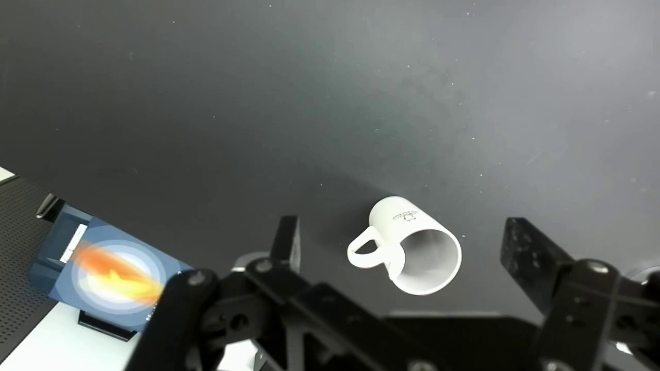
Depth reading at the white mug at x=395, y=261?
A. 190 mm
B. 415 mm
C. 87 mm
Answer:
B.
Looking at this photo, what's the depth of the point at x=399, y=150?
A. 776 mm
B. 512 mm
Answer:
B.
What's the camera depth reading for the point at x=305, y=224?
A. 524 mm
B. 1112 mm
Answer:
A.
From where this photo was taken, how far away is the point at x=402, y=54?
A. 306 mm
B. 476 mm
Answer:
B.
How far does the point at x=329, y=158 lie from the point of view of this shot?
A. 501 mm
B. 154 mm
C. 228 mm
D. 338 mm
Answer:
A.
